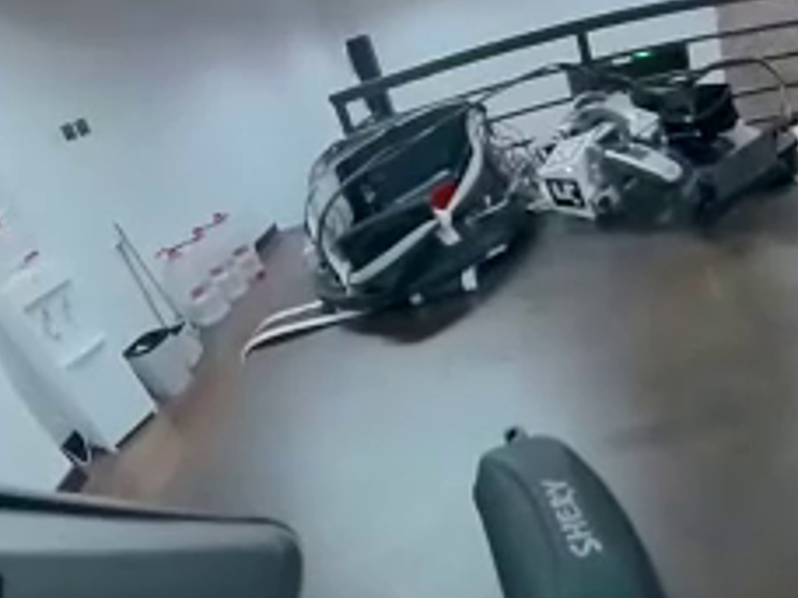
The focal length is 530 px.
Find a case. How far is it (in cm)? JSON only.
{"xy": [568, 540], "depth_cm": 22.1}
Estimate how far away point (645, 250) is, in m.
0.547
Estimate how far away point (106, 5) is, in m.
2.593
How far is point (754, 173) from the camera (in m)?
0.503
